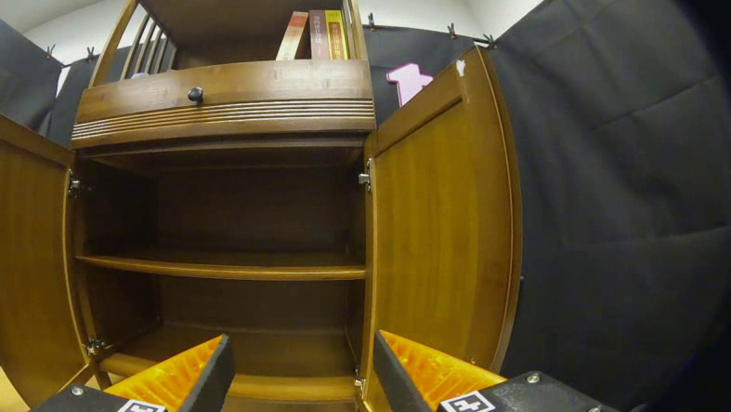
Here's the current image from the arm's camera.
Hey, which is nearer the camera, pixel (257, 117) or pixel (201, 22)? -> Pixel (257, 117).
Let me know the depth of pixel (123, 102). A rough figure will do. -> 374 mm.
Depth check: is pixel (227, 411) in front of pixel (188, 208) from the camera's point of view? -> Yes.
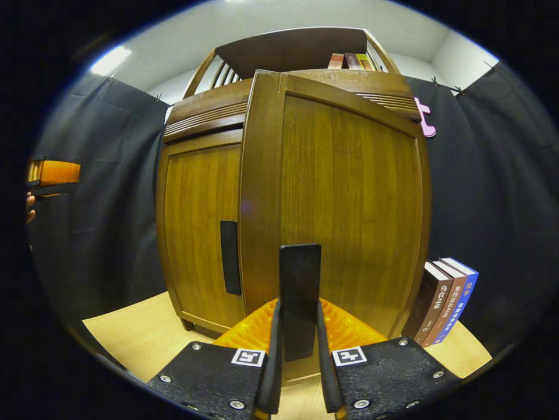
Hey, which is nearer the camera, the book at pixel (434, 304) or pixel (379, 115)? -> Pixel (379, 115).
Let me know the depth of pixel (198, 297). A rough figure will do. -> 373 mm.
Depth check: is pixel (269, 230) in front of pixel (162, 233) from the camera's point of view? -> Yes.
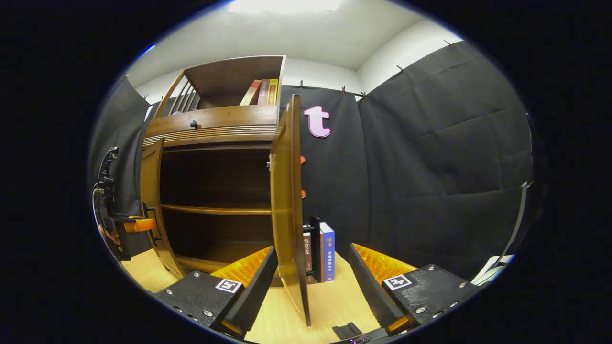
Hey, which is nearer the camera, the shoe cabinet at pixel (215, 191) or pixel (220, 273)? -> Pixel (220, 273).
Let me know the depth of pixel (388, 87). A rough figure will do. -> 840 mm.
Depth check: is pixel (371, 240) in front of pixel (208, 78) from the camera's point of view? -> No.
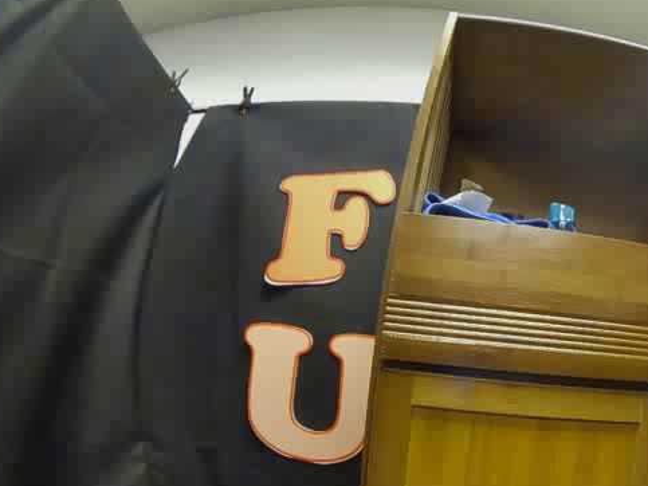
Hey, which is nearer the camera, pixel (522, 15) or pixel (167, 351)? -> Pixel (167, 351).
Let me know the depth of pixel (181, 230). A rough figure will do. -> 1034 mm.
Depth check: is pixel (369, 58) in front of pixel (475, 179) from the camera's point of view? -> No.
